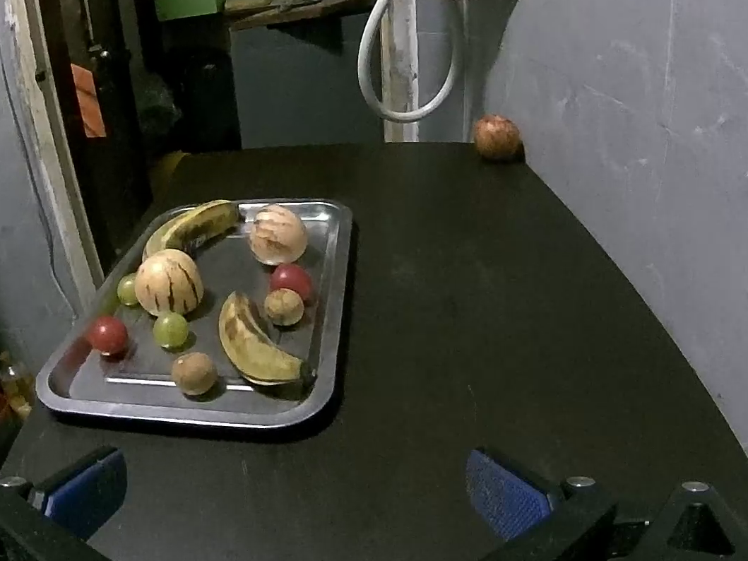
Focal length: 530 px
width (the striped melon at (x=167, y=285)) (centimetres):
5.0
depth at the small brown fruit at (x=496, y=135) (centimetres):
61.7
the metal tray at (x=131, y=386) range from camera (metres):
0.351
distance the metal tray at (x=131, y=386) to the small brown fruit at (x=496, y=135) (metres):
0.537
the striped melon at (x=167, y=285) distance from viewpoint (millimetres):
388
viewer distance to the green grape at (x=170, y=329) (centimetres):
37.3
